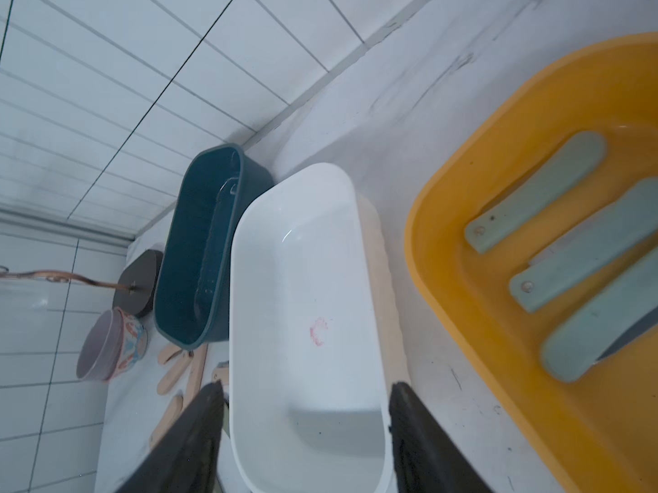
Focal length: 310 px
Could you tell me how far to the left or right the pale mint knife located at (x=578, y=156) is from the fingers? Roughly is fine. Say it as you would aloud. -> Seventeen centimetres right.
Question for the scene: gripper goes 6 centimetres ahead in its facing direction — is the pale mint knife located at (x=578, y=156) still beyond it? Return a boolean. -> True
